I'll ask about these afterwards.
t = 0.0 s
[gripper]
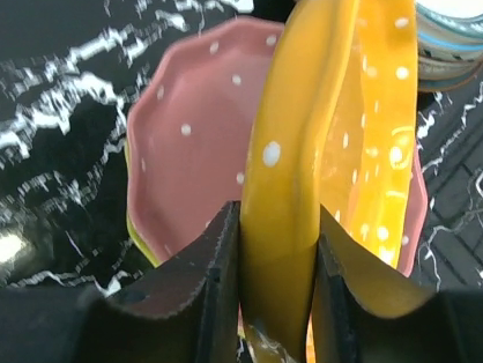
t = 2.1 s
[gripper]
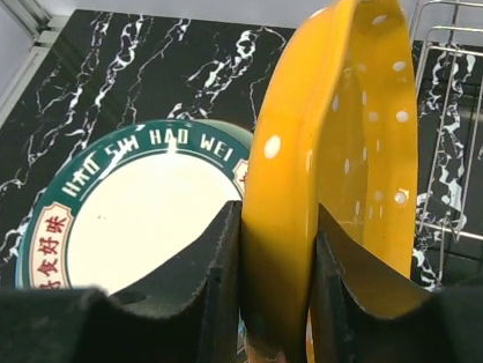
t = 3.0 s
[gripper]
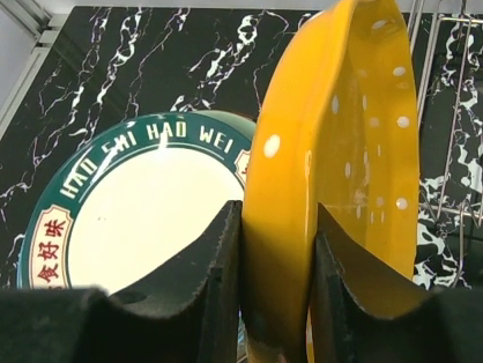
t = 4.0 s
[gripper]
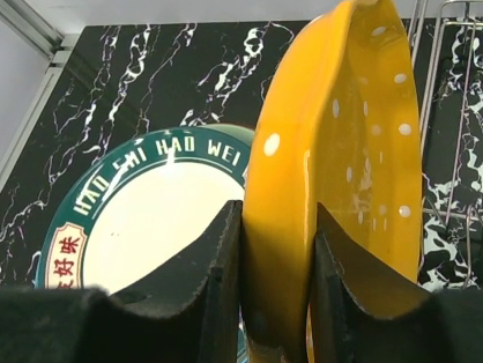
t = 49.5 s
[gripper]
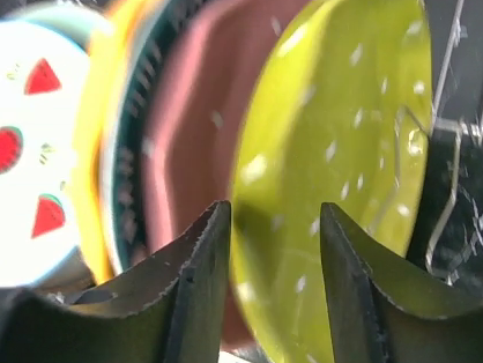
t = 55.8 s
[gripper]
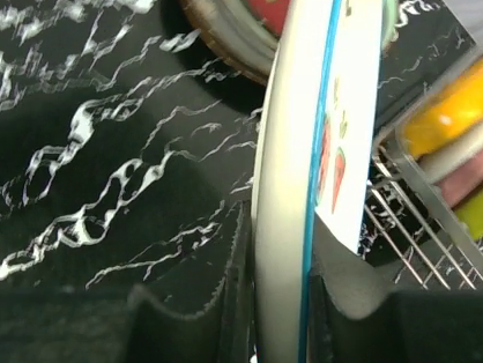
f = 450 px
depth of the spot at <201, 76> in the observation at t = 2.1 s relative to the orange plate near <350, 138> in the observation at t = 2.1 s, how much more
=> Depth-wise, the spot at <201, 76> in the observation at t = 2.1 s exceeds the orange plate near <350, 138> in the observation at t = 2.1 s by 33.2 cm.
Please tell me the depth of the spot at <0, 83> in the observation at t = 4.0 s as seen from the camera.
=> Along the camera's viewing axis, the spot at <0, 83> in the observation at t = 4.0 s is 63.8 cm out.
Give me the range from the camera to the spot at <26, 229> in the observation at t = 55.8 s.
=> From the lens, the spot at <26, 229> in the observation at t = 55.8 s is about 30.4 cm away.
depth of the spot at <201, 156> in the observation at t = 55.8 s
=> The z-distance from the camera to the spot at <201, 156> in the observation at t = 55.8 s is 37.3 cm.
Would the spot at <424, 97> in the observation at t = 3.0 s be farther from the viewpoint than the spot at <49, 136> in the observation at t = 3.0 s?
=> no
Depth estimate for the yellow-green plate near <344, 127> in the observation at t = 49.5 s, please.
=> The yellow-green plate near <344, 127> in the observation at t = 49.5 s sits 19.1 cm from the camera.
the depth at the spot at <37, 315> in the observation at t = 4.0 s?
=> From the look of it, the spot at <37, 315> in the observation at t = 4.0 s is 3.5 cm from the camera.
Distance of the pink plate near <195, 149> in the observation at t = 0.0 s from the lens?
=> The pink plate near <195, 149> in the observation at t = 0.0 s has a depth from the camera of 26.5 cm.
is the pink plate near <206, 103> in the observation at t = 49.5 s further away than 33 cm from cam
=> no
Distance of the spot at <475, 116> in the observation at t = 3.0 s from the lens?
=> The depth of the spot at <475, 116> in the observation at t = 3.0 s is 38.8 cm.
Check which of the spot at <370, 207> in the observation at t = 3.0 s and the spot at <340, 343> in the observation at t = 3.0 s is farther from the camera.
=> Between the spot at <370, 207> in the observation at t = 3.0 s and the spot at <340, 343> in the observation at t = 3.0 s, the object deeper in the scene is the spot at <370, 207> in the observation at t = 3.0 s.
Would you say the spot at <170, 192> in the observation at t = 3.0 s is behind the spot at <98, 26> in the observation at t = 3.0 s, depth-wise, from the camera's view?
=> no
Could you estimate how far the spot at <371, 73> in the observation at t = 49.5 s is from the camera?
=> In camera coordinates, the spot at <371, 73> in the observation at t = 49.5 s has a depth of 20.2 cm.
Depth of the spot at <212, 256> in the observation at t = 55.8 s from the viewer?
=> Measured from the camera, the spot at <212, 256> in the observation at t = 55.8 s is 9.9 cm away.
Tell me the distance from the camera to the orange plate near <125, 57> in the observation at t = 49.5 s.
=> Looking through the camera, the orange plate near <125, 57> in the observation at t = 49.5 s is about 15.4 cm away.
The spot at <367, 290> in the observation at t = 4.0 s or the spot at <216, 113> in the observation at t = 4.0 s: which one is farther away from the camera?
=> From the camera's viewpoint, the farther of the spot at <367, 290> in the observation at t = 4.0 s and the spot at <216, 113> in the observation at t = 4.0 s is the spot at <216, 113> in the observation at t = 4.0 s.
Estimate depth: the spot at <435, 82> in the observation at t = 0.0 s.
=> The depth of the spot at <435, 82> in the observation at t = 0.0 s is 34.3 cm.
